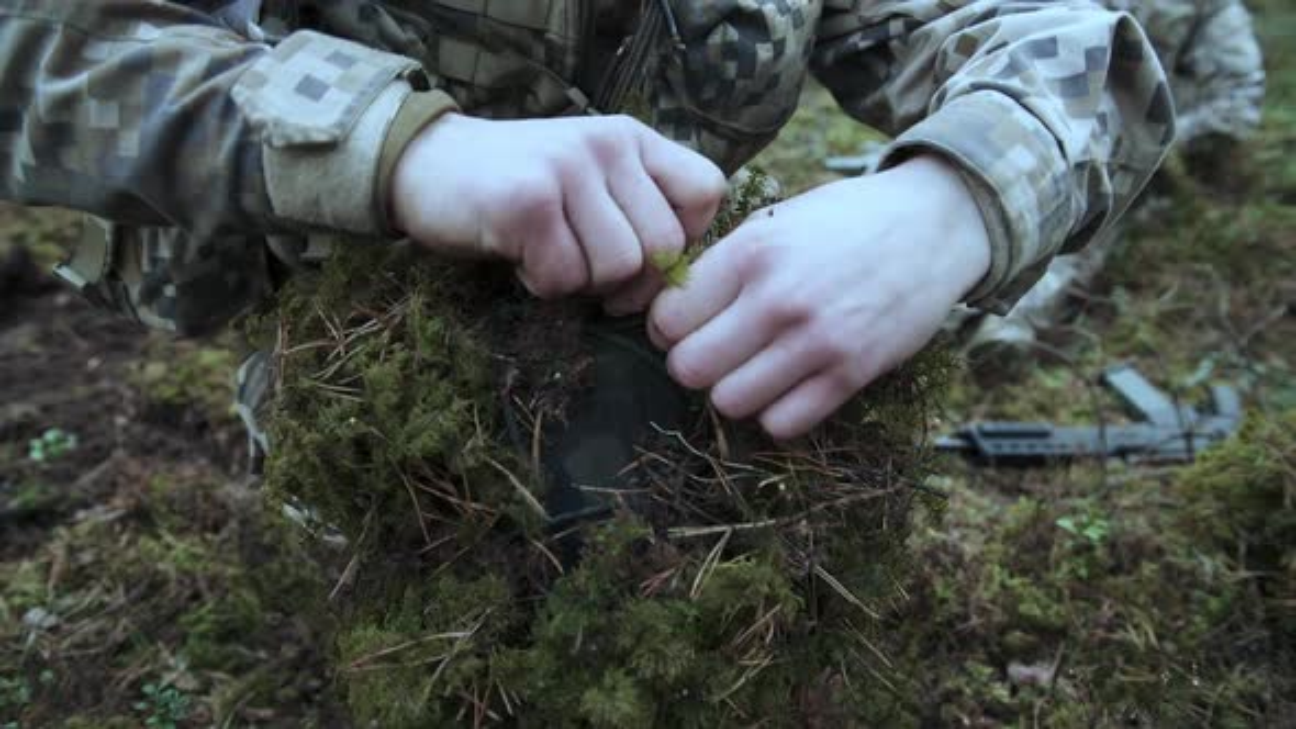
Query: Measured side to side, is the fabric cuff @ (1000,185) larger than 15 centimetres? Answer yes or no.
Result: No
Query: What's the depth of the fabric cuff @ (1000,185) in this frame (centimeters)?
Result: 72.9
